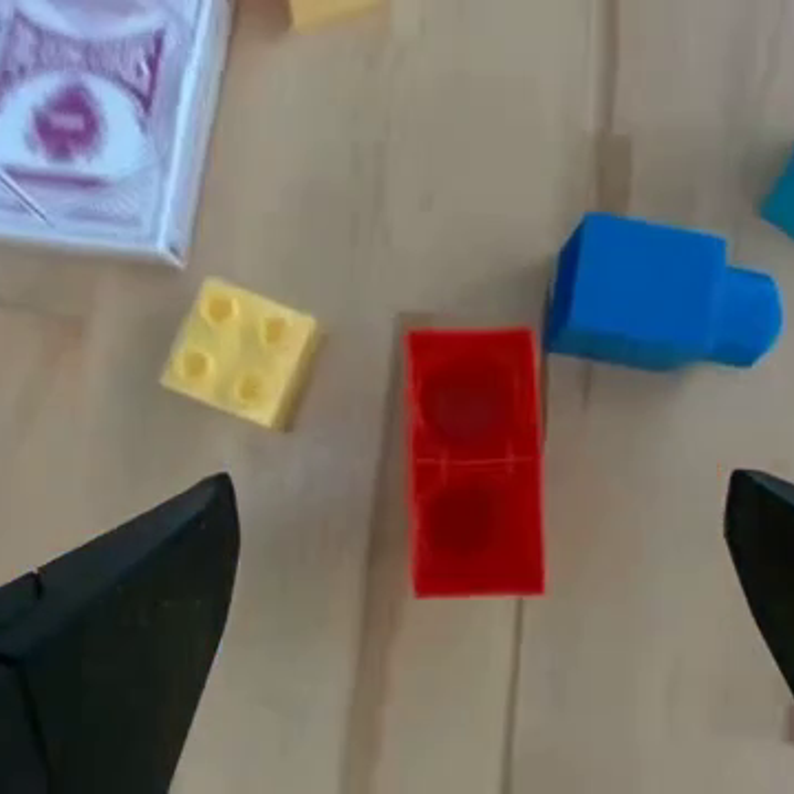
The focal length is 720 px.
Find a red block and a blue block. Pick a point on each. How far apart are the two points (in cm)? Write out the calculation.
Red block: pixel (473, 462), depth ≈ 17.0 cm
Blue block: pixel (658, 296), depth ≈ 18.3 cm
Offset across the image ≈ 6.3 cm
Depth offset = 18.3 − 17.0 = 1.3 cm
Distance = √(offset across the image² + depth offset²) = √(6.3² + 1.3²) = 6.4 cm
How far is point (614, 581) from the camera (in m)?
0.204
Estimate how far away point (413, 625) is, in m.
0.200
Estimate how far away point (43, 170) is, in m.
0.195
